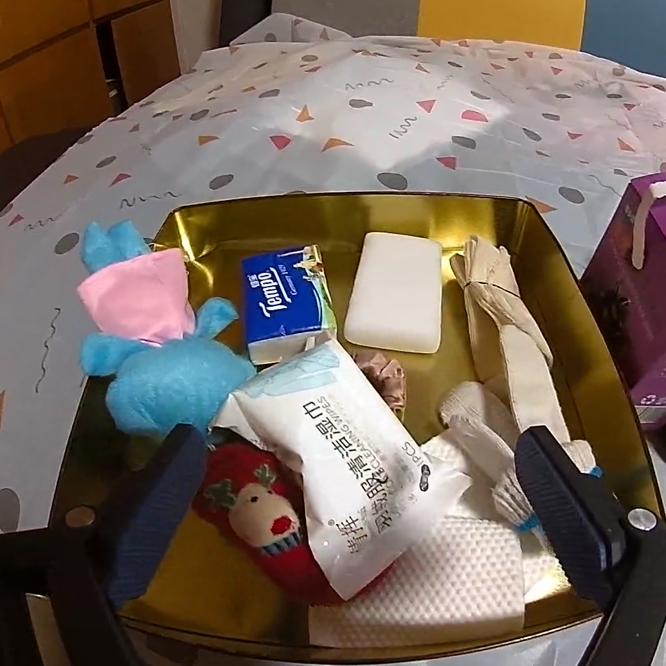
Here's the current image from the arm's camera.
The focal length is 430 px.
If the gripper traveled in a straight line from the camera to each object, which trip would be shorter, the reindeer sock at (x=266, y=524) or the Tempo tissue pack?
Answer: The reindeer sock.
If something were placed exactly halfway between the Tempo tissue pack and the blue plush toy, would it appear to the left of the Tempo tissue pack?
Answer: Yes.
Which half of the photo, left or right, would you crop off to keep the blue plush toy?
Answer: Right.
If pixel size alone were used to judge real size, would that method overestimate or underestimate the reindeer sock at (x=266, y=524) relative to the Tempo tissue pack?
Answer: Overestimate.
Suppose the picture is shown in a mirror. Does the gold tray at (x=563, y=268) then appear on the left?
Answer: Yes.
